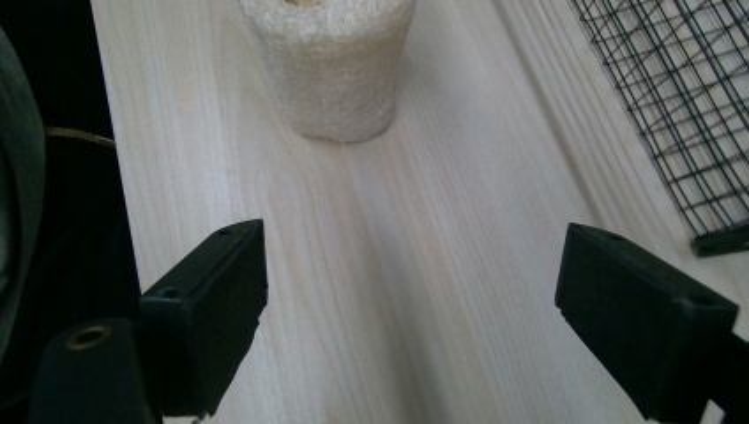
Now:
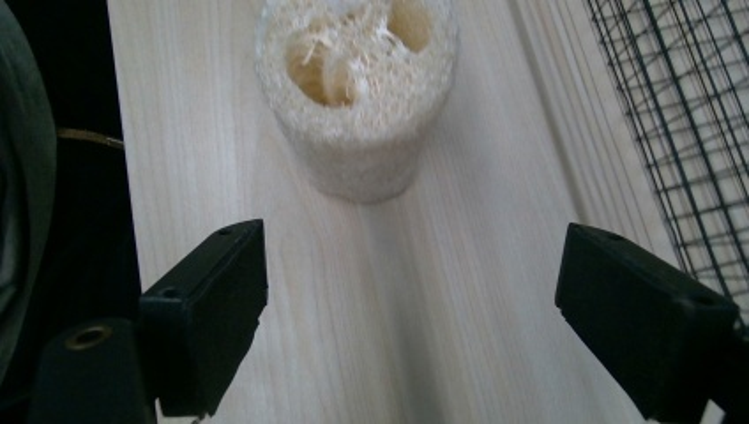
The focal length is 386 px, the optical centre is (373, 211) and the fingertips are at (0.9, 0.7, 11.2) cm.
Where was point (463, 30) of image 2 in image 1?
out of view
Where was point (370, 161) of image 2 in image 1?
[347, 76]
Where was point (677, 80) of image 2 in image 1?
[647, 26]
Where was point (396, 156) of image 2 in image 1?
[373, 74]
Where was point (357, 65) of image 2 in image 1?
out of view
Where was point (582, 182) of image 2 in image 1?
[558, 111]
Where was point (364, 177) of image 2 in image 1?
[344, 104]
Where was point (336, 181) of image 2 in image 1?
[318, 113]
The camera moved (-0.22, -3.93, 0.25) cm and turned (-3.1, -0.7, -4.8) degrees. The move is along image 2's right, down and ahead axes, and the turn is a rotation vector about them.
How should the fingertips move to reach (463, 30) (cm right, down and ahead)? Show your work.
Same point in image 1: out of view, so can't triangulate
Depth by eye ≈ 19.8 cm
Right of the camera = (x - centre x) · depth / focal length = (463 - 373) · 19.8 / 386 = 4.6 cm
Down from the camera = (y - centre y) · depth / focal length = (30 - 211) · 19.8 / 386 = -9.3 cm
From the fingertips = (right, down, depth) - fingertips = (4.6, -9.3, 19.8) - (0.9, 0.7, 11.2) = (3.7, -10.0, 8.6) cm
Is that point where the fingertips would close? no
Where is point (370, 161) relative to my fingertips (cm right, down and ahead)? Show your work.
Same point in image 1: (347, 76)
Lens distortion: small
Corrected for the turn = (347, 76) rotated by (3.1, 0.7, 4.8) degrees = (364, 51)
Shift in y = 51 - 161 = -110 px
Pixels from centre = 51 - 211 = -160 px
Depth = (focal length · move down - pixels from centre · move ahead) / shift = (386 · (-3.93) - (-160) · 0.25) / (-110) = (-1516.98 - (-40)) / (-110) = -1476.98 / (-110) = 13.4 cm
Right of the camera = (x - centre x) · depth / focal length = (370 - 373) · 13.4 / 386 = -0.1 cm
Down from the camera = (y - centre y) · depth / focal length = (161 - 211) · 13.4 / 386 = -1.7 cm
From the fingertips = (right, down, depth) - fingertips = (-0.1, -1.7, 13.4) - (0.9, 0.7, 11.2) = (-1.0, -2.4, 2.2) cm
Is that point where the fingertips would close? no
